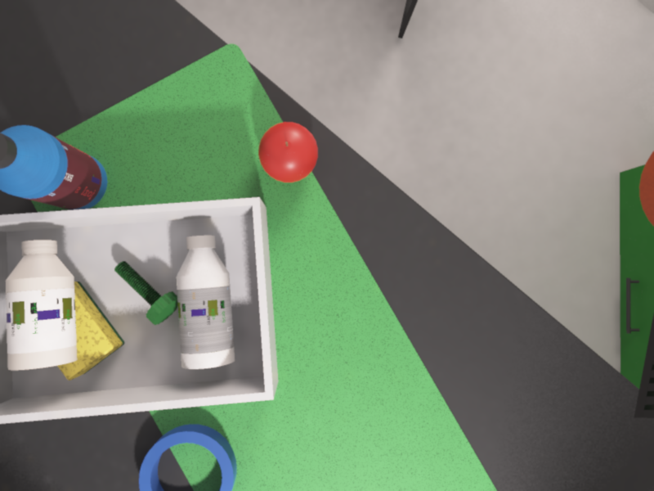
> Which has the larger distance to the camera, the bottle near x=40, y=309 or pixel x=205, y=147?
Pixel x=205, y=147.
> Between pixel x=200, y=403 and pixel x=396, y=230, which is nearer the lens?
Pixel x=200, y=403.
> Tell me how far into the scene the bolt near x=149, y=295 sits, measured from the camera. Roughly is fine. Spell it out.
Five hundred six millimetres.
> What's the camera's distance to pixel x=86, y=280? Roughly is fine. Spell it out.
Five hundred twenty-seven millimetres.
> What's the depth to pixel x=155, y=411? Roughly is fine. Spell it out.
Five hundred twenty-five millimetres.
> Between the bottle near x=40, y=309 and pixel x=205, y=147, what's the distance? Roughly is fine. Spell it out.
Two hundred forty millimetres.
